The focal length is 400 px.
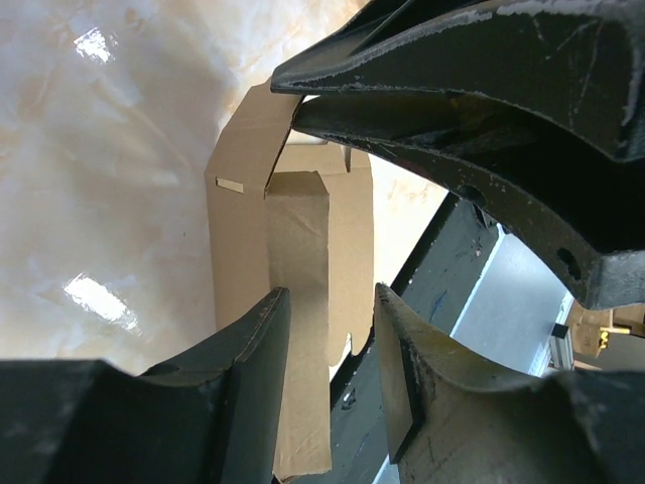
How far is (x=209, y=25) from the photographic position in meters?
0.19

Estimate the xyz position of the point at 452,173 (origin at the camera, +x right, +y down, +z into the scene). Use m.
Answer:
(0.034, -0.019, 0.108)

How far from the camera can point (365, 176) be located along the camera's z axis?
29.1 cm

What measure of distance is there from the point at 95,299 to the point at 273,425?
11.8cm

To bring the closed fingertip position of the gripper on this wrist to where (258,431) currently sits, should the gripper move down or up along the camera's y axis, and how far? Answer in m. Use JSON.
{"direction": "down", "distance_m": 0.023}

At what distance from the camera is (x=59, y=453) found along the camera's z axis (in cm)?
3.1

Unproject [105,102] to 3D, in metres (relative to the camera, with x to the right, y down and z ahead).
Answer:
(-0.096, -0.060, 0.168)

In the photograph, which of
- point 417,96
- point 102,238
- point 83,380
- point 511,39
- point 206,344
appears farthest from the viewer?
point 102,238

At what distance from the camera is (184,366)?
2.86 inches

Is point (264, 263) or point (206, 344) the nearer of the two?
point (206, 344)

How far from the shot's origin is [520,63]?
0.07 metres

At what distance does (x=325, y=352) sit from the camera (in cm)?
16.2

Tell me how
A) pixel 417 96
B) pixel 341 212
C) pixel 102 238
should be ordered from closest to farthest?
1. pixel 417 96
2. pixel 102 238
3. pixel 341 212

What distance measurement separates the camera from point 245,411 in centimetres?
7.5

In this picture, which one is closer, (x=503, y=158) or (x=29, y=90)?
(x=503, y=158)

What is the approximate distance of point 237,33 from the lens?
205 millimetres

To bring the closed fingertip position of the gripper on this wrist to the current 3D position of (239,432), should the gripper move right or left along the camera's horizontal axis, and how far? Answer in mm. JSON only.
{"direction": "left", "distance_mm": 17}

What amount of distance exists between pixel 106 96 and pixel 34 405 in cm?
17.1

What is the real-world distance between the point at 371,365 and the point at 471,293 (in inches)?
7.25

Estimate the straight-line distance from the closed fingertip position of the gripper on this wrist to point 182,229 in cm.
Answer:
9.7

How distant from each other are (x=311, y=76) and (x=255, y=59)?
111 millimetres

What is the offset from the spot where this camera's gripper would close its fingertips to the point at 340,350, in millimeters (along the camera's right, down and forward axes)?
(9, 66, 163)

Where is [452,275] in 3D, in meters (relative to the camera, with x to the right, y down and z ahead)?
(0.135, 0.036, 0.426)

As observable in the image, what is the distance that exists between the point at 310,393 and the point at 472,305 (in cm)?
36.2

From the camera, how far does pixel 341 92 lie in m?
0.12

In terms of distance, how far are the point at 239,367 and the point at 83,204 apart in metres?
0.14

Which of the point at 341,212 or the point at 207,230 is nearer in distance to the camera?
the point at 207,230
